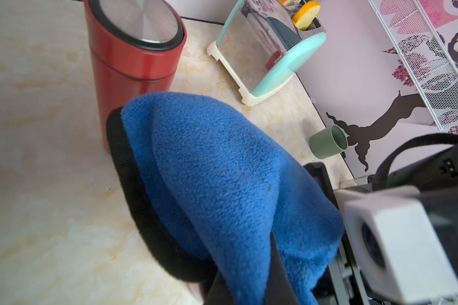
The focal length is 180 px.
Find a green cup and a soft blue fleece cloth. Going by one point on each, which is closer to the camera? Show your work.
Green cup: pixel (329, 142), depth ≈ 51.1 cm
Soft blue fleece cloth: pixel (228, 189), depth ≈ 7.4 cm
Compare the depths: 7.4 < 51.1
Answer: soft blue fleece cloth
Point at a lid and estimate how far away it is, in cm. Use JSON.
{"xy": [135, 14], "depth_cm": 12.3}
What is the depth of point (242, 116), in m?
0.11
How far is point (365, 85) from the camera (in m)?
0.60
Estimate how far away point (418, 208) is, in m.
0.07
